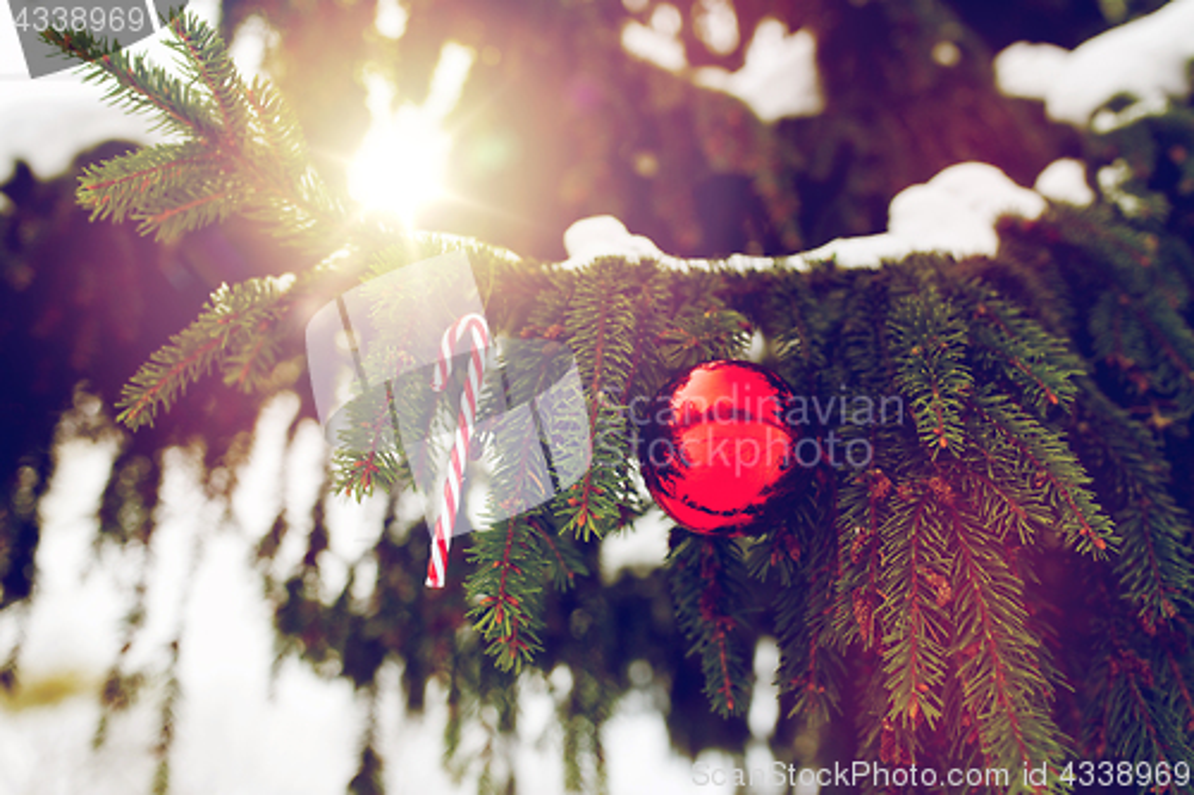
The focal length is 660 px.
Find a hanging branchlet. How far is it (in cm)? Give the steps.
Location: (712, 614)
Opposite edges: (693, 535), (734, 712)
Size in pixels = √((734 − 693)² + (712 − 535)²) = 182 px
Actual size ≈ 9.8 cm
Distance = focal length × actual size ÷ size in pixels = 660 × 9.8 ÷ 182 = 35.5 cm
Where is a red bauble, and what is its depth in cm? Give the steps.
Location: (719, 445)
Opposite edges: (693, 531), (746, 361)
Size in pixels = √((746 − 693)² + (531 − 361)²) = 178 px
Actual size ≈ 7.9 cm
Distance = focal length × actual size ÷ size in pixels = 660 × 7.9 ÷ 178 = 29.3 cm
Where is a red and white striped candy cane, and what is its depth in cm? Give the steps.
Location: (462, 430)
Opposite edges: (438, 586), (471, 316)
Size in pixels = √((471 − 438)² + (586 − 316)²) = 272 px
Actual size ≈ 13.3 cm
Distance = focal length × actual size ÷ size in pixels = 660 × 13.3 ÷ 272 = 32.3 cm
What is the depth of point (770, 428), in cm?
29.3
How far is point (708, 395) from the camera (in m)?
0.296
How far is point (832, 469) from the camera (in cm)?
33.0
